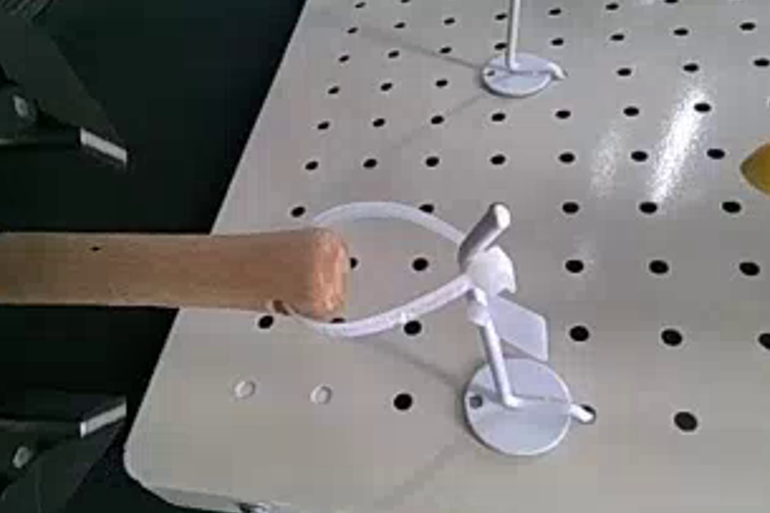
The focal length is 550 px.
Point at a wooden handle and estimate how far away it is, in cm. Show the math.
Position in the image: (256, 274)
Opposite edges: (164, 236), (164, 307)
Apparent size = 307 - 236 = 71 px
Actual size ≈ 1.6 cm
Depth = focal length × actual size / apparent size = 550 × 1.6 / 71 = 12.4 cm
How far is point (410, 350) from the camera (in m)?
0.195
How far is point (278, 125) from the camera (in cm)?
28.6
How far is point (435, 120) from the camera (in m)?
0.268
